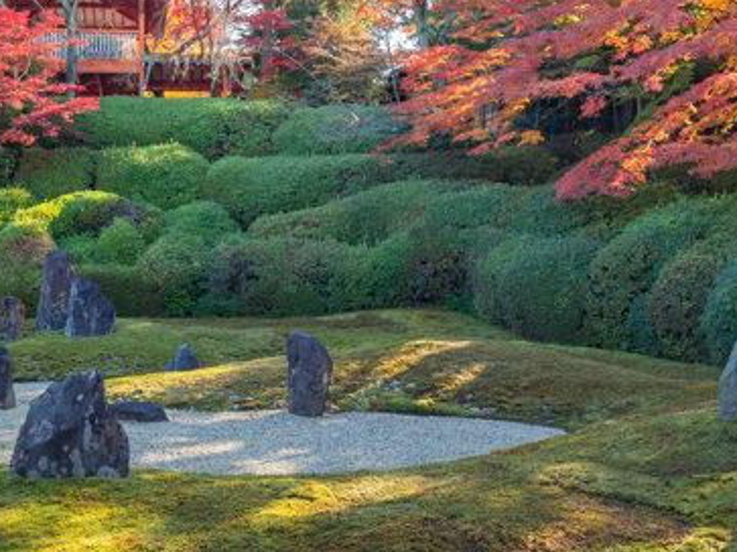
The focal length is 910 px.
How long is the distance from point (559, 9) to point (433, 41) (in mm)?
6795

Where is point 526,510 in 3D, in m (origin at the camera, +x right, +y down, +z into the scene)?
(0.60, 0.94, 3.85)

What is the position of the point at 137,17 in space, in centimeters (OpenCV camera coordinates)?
(-712, -792, 2677)

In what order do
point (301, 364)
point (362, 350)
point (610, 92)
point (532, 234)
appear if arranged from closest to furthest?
1. point (301, 364)
2. point (362, 350)
3. point (532, 234)
4. point (610, 92)

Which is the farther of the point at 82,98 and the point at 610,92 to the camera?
the point at 82,98

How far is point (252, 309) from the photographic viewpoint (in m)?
14.4

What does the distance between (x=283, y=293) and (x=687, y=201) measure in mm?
5872

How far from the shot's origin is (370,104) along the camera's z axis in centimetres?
2093

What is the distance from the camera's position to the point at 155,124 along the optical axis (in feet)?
70.1

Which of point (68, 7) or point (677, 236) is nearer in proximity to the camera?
point (677, 236)

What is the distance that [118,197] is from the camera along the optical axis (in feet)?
53.9

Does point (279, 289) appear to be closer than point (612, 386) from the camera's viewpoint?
No

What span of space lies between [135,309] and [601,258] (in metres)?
7.24

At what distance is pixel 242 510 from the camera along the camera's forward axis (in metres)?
3.75

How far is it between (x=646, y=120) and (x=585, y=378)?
5197mm

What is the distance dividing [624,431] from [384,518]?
249cm

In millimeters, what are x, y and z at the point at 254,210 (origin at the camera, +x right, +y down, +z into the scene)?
(-2375, -1339, 18221)

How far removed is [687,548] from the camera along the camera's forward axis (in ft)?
11.6

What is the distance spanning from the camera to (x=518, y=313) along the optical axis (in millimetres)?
12054

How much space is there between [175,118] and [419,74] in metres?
7.82

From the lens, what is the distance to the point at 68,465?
4.13 metres

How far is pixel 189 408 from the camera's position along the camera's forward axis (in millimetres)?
8069

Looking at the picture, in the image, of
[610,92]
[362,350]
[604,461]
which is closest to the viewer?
[604,461]
